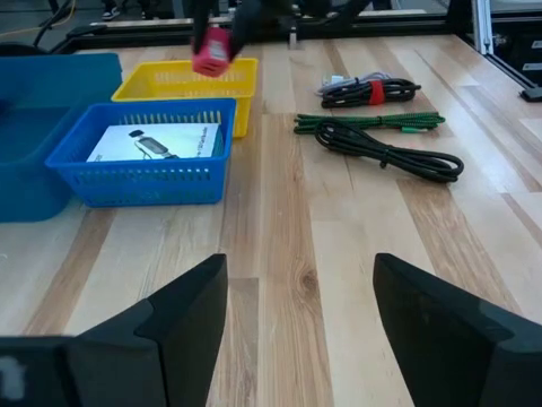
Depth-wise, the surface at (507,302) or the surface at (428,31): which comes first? The surface at (507,302)
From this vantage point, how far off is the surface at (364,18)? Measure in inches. 28.9 inches
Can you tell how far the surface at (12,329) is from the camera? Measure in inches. 9.8 inches
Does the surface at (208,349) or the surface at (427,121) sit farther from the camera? The surface at (427,121)
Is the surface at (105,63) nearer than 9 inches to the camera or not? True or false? False
